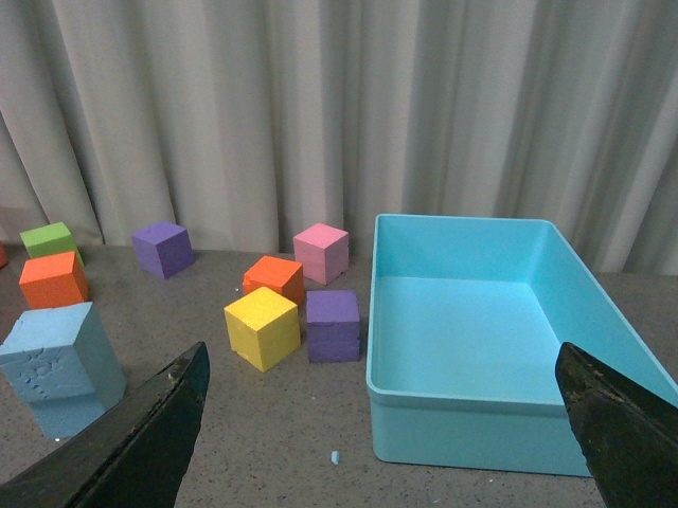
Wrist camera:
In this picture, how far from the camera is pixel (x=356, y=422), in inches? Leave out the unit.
16.3
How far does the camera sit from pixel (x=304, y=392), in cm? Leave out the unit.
44.9
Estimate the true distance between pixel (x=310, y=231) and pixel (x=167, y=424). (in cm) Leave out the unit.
57.1
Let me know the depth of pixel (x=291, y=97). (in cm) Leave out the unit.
60.8
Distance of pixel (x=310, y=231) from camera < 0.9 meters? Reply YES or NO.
YES
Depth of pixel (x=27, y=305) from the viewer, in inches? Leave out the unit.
23.2
